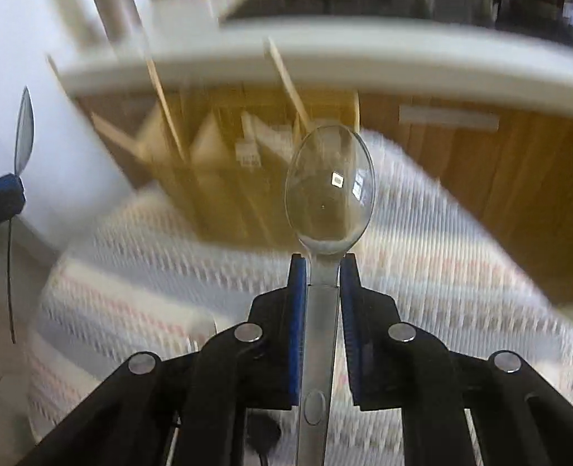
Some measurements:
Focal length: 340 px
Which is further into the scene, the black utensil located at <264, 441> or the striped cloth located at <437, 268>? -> The striped cloth.
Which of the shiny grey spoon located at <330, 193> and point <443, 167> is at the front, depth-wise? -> The shiny grey spoon located at <330, 193>.
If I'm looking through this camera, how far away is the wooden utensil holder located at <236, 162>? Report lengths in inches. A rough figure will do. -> 10 in.
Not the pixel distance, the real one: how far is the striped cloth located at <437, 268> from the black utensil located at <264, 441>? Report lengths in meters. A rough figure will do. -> 0.23 m.
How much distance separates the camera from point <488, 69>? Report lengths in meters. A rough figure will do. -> 0.32 m.
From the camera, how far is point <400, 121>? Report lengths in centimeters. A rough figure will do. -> 44 cm.
